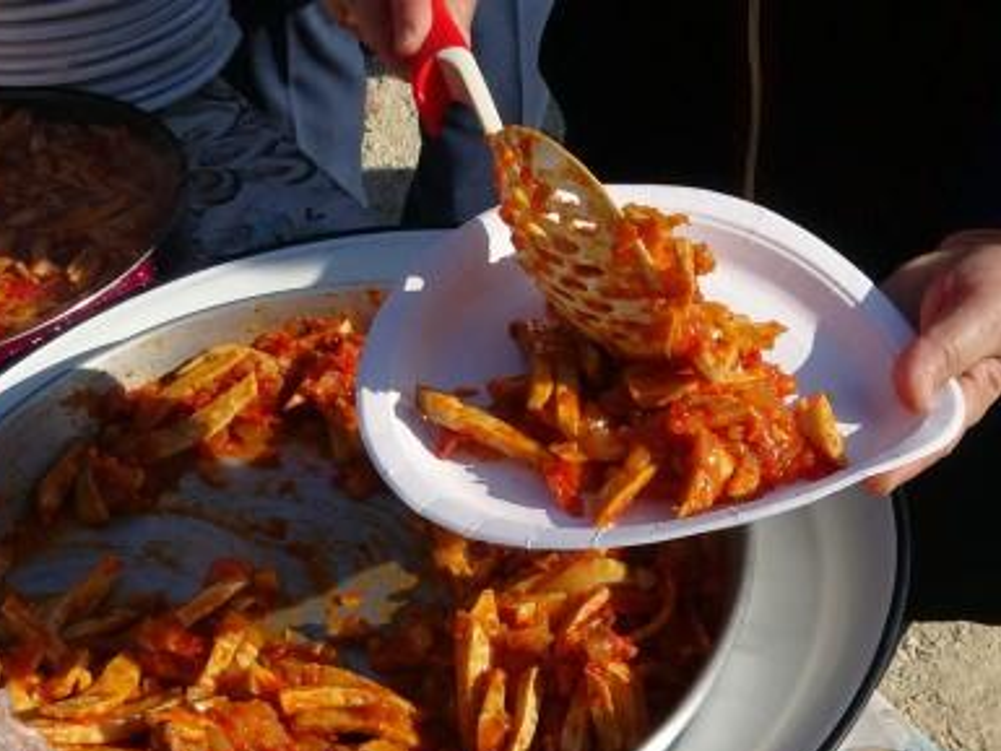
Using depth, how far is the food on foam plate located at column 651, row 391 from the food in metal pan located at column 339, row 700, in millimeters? ~202 mm.
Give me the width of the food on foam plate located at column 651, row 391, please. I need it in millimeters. ~144 mm.
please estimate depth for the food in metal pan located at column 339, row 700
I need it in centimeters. ~88.3 cm.
